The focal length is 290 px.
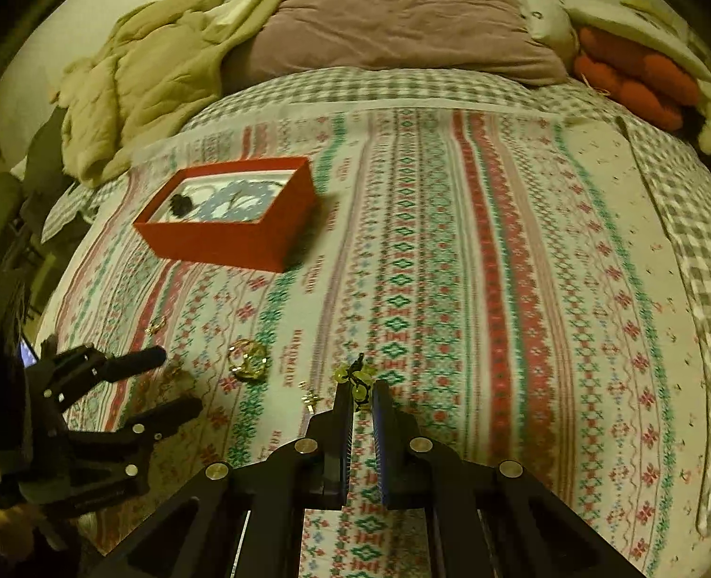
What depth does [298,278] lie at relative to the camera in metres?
0.23

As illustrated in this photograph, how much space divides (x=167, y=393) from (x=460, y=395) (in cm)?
21.8

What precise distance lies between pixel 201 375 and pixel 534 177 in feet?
1.23

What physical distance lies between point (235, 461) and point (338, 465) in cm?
13.3

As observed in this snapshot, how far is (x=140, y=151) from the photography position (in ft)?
1.38

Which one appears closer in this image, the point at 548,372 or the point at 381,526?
the point at 381,526

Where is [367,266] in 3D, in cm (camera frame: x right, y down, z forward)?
(0.9, -1.7, 22.2)

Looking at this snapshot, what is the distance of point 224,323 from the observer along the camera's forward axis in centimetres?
21.8

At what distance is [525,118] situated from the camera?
30.1 centimetres

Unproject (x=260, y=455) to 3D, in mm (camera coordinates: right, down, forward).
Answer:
(-61, 103, 154)

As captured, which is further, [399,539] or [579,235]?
[579,235]

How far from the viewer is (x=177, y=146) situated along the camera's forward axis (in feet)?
1.33

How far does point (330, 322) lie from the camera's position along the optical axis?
199 millimetres

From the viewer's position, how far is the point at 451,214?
0.24m

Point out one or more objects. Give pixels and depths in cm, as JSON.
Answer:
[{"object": "patterned bedspread", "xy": [504, 313], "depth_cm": 18.3}]

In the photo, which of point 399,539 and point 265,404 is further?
point 265,404

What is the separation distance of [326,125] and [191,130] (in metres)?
0.26

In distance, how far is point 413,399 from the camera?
0.526ft
